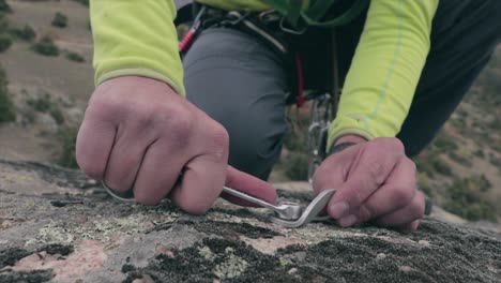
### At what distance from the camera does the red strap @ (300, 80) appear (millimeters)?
984

